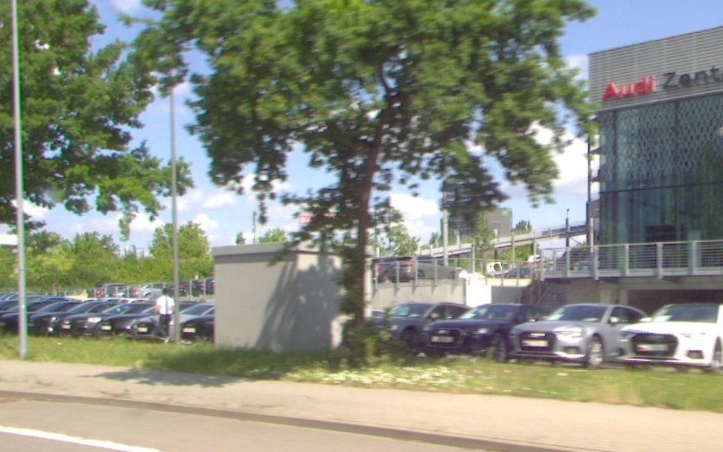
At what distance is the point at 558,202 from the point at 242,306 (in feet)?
33.0

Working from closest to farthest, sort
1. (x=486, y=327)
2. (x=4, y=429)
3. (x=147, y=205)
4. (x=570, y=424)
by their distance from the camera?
(x=570, y=424) < (x=4, y=429) < (x=486, y=327) < (x=147, y=205)

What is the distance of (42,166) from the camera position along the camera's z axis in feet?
101

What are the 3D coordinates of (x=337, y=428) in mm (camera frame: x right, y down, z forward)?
(-285, 2425, 9149)

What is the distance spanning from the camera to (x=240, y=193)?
13.6 m

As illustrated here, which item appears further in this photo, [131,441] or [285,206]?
[285,206]

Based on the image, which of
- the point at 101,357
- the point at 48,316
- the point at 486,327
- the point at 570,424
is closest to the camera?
the point at 570,424

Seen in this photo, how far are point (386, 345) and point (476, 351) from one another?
8.17ft

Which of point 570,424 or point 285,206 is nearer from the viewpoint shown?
point 570,424

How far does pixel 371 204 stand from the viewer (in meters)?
14.5

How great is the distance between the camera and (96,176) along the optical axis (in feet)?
106

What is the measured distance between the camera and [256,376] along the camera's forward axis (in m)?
14.3

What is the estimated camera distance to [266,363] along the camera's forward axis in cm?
1605

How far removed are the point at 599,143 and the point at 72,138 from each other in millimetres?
23369

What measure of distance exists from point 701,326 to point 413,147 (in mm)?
6916

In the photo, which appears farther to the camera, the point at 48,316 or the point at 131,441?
the point at 48,316

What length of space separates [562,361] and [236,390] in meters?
6.48

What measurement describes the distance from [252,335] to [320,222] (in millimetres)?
6470

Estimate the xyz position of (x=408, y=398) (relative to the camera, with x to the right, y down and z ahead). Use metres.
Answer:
(0.69, 2.43, 10.72)

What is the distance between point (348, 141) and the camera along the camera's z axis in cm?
1305

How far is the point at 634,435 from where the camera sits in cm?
730

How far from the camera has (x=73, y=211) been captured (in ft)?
92.6

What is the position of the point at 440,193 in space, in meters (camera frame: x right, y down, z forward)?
(1.58, -0.62, 14.58)
